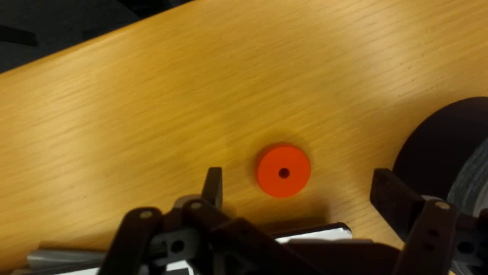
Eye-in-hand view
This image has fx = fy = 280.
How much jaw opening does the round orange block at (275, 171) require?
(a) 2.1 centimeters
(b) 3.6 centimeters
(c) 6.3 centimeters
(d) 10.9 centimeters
(b) 3.6 centimeters

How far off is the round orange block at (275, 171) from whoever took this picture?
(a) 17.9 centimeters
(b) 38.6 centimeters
(a) 17.9 centimeters

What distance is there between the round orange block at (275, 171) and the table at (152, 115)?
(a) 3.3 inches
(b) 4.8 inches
(a) 3.3 inches

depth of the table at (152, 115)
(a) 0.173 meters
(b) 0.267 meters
(a) 0.173 meters

